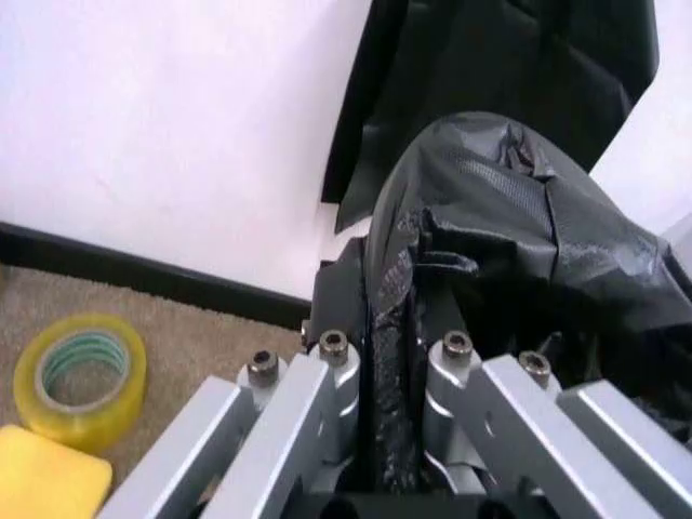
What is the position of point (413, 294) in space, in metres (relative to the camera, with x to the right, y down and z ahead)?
(0.020, 0.007, 0.102)

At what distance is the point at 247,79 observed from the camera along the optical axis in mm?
394

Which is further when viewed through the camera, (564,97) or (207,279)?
(207,279)

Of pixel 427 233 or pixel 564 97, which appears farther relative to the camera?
pixel 564 97

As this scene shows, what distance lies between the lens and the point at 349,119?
40.7cm

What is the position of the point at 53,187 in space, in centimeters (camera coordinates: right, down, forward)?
(-36.1, -6.9, 43.0)

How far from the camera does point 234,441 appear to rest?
0.074 meters

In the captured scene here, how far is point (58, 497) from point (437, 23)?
502 mm

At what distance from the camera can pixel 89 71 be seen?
0.372 m

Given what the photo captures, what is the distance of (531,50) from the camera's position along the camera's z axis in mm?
377

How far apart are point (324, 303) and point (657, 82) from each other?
1.875 feet

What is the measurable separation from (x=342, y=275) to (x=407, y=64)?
28.7 cm

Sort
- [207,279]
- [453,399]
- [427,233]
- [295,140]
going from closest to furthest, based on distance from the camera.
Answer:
[453,399] → [427,233] → [295,140] → [207,279]

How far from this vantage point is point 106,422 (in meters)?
0.377

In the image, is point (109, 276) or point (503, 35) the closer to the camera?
point (503, 35)

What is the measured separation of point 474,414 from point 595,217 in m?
0.080

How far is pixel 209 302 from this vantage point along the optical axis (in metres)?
0.535

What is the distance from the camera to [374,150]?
39.7cm

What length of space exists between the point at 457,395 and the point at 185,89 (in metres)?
0.408

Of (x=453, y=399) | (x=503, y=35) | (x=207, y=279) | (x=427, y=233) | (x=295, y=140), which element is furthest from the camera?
(x=207, y=279)

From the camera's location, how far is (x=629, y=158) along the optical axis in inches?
19.95

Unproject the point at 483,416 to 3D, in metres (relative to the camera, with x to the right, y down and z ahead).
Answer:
(0.030, 0.025, 0.074)

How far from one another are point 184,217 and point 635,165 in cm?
65.2
